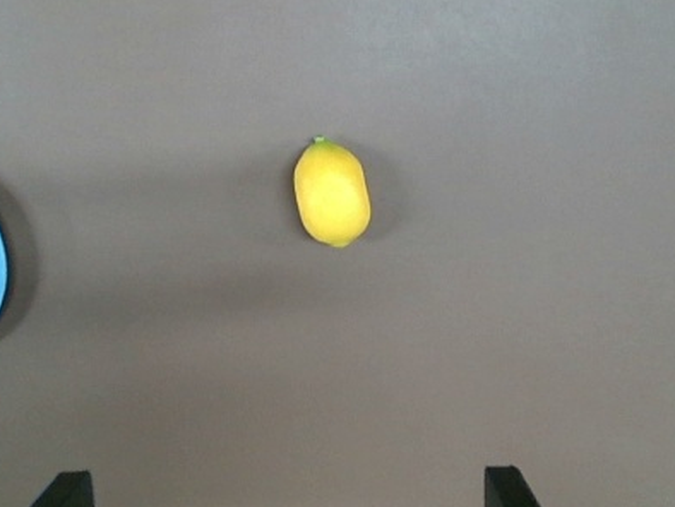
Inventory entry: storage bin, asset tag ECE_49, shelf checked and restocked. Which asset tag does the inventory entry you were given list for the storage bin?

The storage bin's asset tag is ECE_49.

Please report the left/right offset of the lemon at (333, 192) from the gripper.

13 millimetres to the right.

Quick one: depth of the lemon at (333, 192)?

518 millimetres.

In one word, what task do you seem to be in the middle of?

Grasping

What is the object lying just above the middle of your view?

A yellow lemon

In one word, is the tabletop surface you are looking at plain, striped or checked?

Plain

